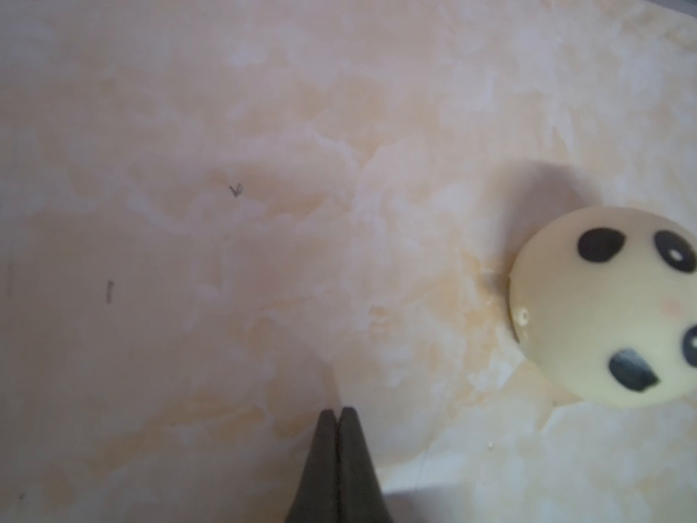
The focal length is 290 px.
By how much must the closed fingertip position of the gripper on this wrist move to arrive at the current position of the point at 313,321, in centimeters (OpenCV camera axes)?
(-0.8, -3.0, 0.5)

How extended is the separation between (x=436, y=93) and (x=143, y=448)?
158mm

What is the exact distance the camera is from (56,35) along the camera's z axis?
88mm

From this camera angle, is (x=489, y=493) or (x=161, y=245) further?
(x=489, y=493)

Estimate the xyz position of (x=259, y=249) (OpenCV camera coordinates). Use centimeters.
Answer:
(-3.0, -0.4, 9.8)

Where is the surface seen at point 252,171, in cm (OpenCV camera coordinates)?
(-3.4, -3.0, 10.1)

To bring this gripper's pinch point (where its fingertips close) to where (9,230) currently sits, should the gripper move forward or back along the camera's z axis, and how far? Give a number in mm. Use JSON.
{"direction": "back", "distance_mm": 17}

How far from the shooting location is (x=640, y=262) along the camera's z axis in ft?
0.306

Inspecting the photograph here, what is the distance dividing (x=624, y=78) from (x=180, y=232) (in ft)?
0.753

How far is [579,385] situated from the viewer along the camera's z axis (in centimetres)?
10.6

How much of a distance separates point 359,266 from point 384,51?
0.280ft

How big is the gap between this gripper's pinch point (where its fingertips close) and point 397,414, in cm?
2.4

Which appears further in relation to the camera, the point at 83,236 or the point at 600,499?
the point at 600,499

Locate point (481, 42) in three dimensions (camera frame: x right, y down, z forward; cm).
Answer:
(6.1, -9.4, 13.7)

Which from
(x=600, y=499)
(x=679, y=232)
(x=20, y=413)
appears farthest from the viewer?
(x=600, y=499)

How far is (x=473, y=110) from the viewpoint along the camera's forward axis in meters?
0.131

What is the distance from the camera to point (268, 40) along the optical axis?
108 millimetres

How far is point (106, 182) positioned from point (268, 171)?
50mm

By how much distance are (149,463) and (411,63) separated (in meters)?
0.163

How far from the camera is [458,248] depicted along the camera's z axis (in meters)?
0.121

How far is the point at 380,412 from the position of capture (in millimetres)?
104

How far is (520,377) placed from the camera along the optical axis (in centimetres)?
12.3

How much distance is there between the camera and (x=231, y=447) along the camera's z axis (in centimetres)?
8.9

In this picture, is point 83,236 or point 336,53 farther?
point 336,53

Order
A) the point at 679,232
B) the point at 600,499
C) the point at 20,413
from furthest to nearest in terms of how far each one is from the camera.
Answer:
the point at 600,499
the point at 679,232
the point at 20,413

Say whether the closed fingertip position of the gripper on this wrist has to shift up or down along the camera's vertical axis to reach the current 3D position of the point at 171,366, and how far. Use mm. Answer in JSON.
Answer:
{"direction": "up", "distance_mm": 20}

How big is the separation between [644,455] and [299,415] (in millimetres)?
156
